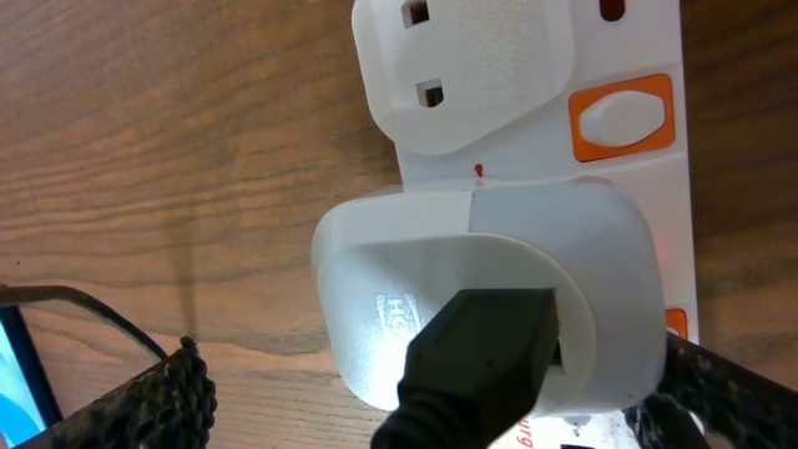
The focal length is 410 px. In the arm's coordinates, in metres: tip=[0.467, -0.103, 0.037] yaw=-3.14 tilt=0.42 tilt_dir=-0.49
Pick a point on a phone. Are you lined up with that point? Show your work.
Phone: pixel (29, 405)
Going straight down, the gripper lands at: (394, 371)
Error right in the image ≈ -0.280 m
Error up in the image ≈ -0.126 m
Image right, in the arm's axes = (cos(yaw), sin(yaw)) = (cos(-3.14), sin(-3.14)) = (-1.000, -0.002)
Image up, in the arm's axes = (-sin(yaw), cos(yaw)) = (0.002, -1.000)
Move = error right × image right + error up × image up = -0.280 × (-1.000, -0.002) + (-0.126) × (0.002, -1.000) = (0.280, 0.127) m
Target = tip + move = (0.467, -0.103) + (0.280, 0.127) = (0.747, 0.024) m
Length of the move = √(0.280² + 0.127²) = 0.307 m
Lined up (within 0.02 m)? 0.307 ≥ 0.02, so no
